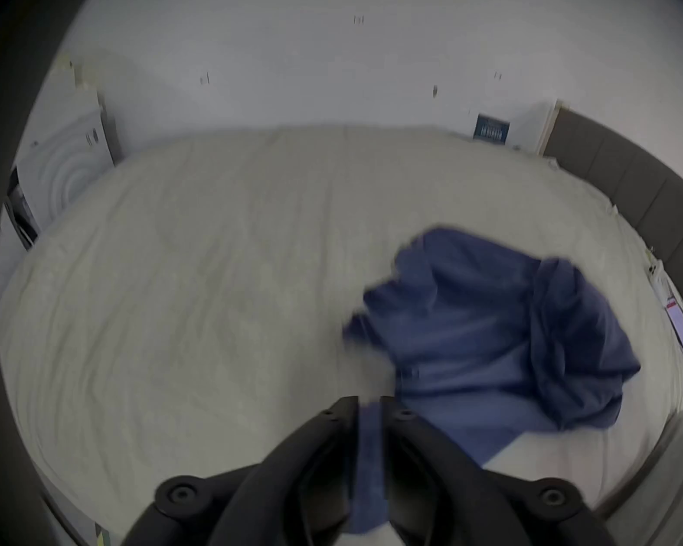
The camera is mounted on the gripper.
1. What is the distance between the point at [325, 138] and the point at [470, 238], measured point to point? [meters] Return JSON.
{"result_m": 0.54}
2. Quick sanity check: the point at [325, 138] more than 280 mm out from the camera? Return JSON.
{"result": true}
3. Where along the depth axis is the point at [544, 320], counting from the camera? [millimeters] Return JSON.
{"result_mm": 184}
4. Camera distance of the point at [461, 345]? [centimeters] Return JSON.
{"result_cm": 20}
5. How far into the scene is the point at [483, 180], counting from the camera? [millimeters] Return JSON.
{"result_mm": 480}
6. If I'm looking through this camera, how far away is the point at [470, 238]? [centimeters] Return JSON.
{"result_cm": 31}
